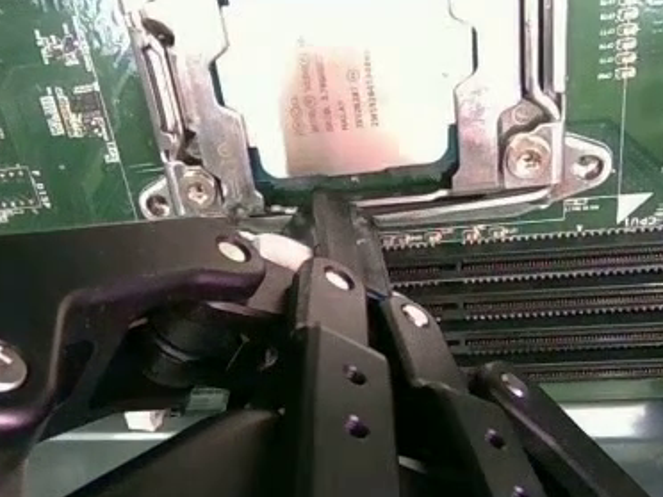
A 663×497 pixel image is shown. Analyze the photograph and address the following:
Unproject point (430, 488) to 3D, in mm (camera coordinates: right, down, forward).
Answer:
(13, 31, 90)

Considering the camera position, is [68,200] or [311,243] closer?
[311,243]

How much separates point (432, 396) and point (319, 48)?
0.072 m

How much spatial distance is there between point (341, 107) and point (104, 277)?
0.070 metres

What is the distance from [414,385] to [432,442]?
11 mm

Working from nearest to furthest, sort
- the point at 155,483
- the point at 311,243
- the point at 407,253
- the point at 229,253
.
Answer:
the point at 155,483
the point at 229,253
the point at 311,243
the point at 407,253

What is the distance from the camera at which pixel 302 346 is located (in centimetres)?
9.6

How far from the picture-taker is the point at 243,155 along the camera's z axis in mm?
150

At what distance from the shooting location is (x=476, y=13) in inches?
5.26

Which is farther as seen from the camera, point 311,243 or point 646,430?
point 646,430

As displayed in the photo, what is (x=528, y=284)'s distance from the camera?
16.5 centimetres

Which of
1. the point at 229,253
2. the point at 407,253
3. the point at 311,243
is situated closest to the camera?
the point at 229,253

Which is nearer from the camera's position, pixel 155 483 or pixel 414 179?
pixel 155 483

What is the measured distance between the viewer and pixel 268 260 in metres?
0.124

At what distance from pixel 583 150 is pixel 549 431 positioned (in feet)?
0.212

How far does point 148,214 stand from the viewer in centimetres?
16.7

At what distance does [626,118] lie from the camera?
0.480 ft

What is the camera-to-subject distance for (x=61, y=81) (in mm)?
154

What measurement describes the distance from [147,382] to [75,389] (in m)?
0.016

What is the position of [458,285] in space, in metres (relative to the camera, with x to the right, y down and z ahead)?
(0.030, 0.009, 0.167)

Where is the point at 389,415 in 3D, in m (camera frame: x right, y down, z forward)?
(0.007, 0.021, 0.089)

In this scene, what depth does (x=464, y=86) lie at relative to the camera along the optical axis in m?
0.140

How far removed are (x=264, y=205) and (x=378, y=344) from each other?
5.0 centimetres
